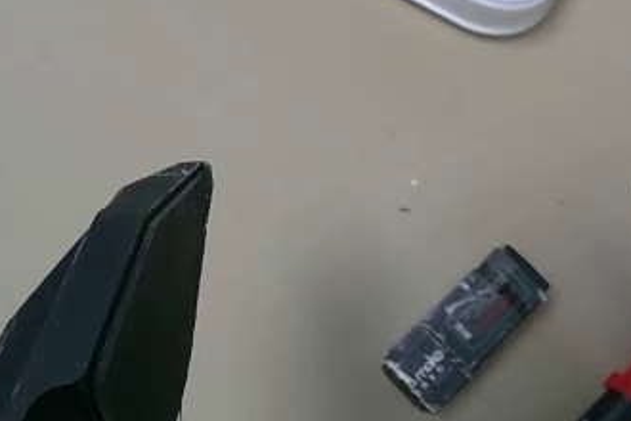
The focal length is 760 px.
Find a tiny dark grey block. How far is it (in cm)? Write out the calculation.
Location: (471, 330)
Edge pixels: (404, 392), (531, 265)
Span in pixels = √((531 − 404)² + (392 − 265)²) = 180 px
Physical span ≈ 4.5 cm
Distance from the camera = focal length × physical span / span in pixels = 760 × 4.5 / 180 = 19.0 cm
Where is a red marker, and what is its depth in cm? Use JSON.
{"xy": [630, 408], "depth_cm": 17.9}
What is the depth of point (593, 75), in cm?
21.0
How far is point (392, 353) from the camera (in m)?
0.18
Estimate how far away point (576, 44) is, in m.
0.21
